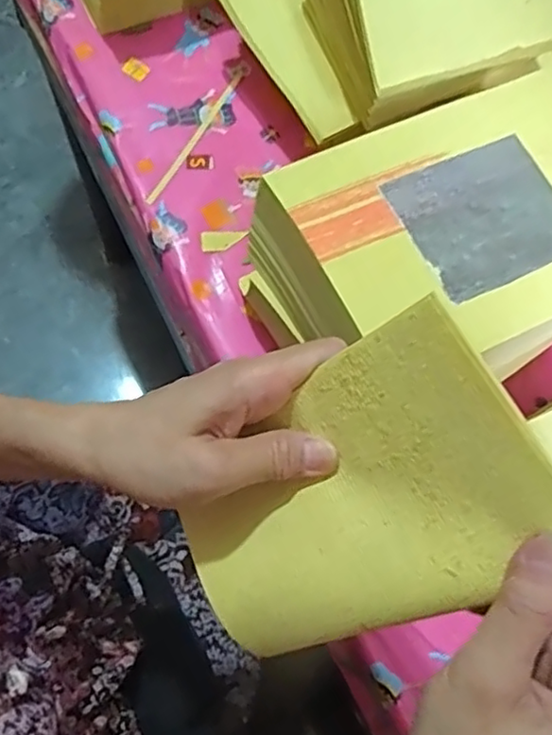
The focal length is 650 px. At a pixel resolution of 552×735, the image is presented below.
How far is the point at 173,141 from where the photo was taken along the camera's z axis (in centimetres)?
55.9

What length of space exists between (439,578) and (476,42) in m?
0.390

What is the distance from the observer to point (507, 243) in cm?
41.3

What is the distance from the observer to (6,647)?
319 millimetres

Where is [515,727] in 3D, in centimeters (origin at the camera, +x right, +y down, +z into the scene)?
(8.3, 12.5, 22.7)

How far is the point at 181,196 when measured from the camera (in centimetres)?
54.4

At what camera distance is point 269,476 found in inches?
10.86

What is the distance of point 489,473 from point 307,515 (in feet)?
0.265

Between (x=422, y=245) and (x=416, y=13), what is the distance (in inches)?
7.21

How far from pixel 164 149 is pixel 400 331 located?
1.251 ft

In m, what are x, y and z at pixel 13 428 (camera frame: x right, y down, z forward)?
(-0.120, 0.028, 0.287)

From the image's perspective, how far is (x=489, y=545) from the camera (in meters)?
0.255

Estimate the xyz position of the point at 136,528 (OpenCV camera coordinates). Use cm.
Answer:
(-14.2, 16.4, 64.3)

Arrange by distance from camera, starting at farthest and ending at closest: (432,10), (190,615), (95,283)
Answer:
(95,283), (190,615), (432,10)

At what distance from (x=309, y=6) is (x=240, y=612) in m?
0.456

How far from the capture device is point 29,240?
129.7 centimetres

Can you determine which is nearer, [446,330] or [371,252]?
[446,330]

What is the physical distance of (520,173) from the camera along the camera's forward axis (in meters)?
0.432

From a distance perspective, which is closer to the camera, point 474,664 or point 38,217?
point 474,664

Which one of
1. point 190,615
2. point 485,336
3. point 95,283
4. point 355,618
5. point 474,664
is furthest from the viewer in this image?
point 95,283

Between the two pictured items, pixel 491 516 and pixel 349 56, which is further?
pixel 349 56

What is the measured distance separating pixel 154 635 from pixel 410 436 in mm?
306

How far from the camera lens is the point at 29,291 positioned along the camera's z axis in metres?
1.258
